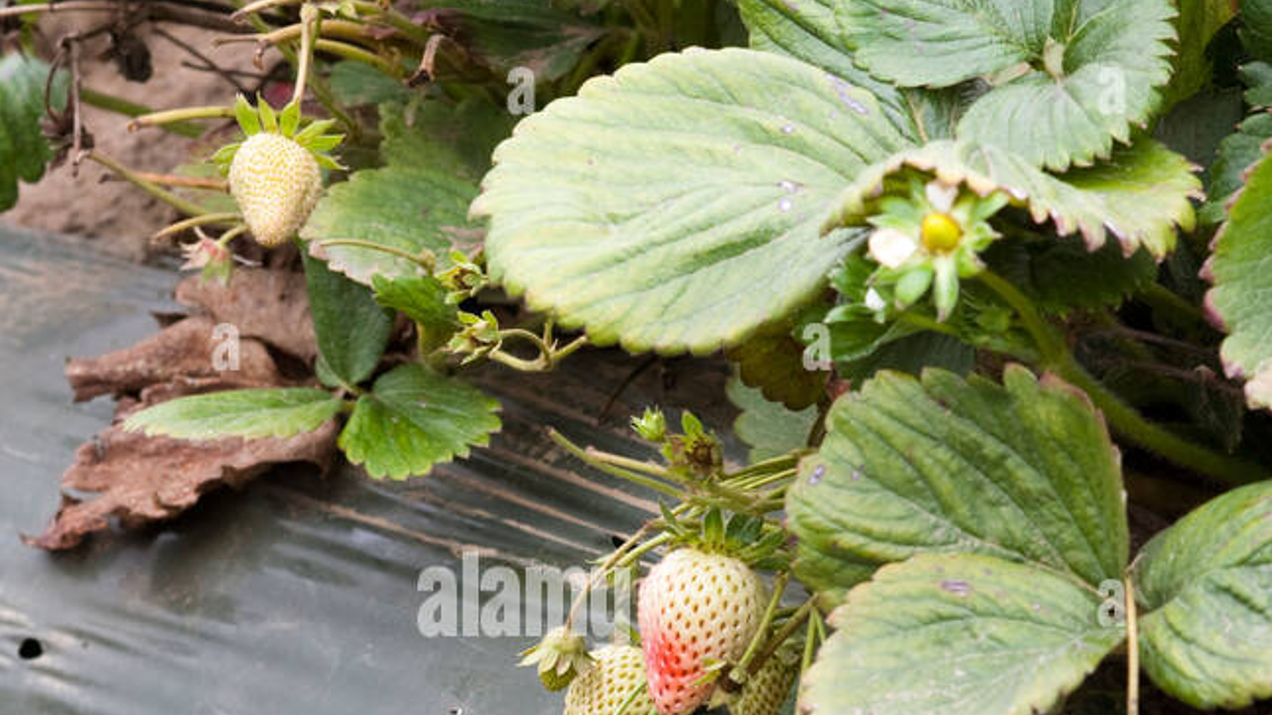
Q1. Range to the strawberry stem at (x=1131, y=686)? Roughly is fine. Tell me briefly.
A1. From the lens, the strawberry stem at (x=1131, y=686) is about 54 cm away.

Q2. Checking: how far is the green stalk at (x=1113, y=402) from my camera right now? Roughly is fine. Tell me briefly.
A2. The green stalk at (x=1113, y=402) lies at roughly 60 cm from the camera.

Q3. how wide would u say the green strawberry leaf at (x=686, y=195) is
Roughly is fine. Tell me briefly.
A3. The estimated width of the green strawberry leaf at (x=686, y=195) is 5 cm.

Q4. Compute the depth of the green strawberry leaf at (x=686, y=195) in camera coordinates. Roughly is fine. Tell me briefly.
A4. The camera is separated from the green strawberry leaf at (x=686, y=195) by 58 cm.

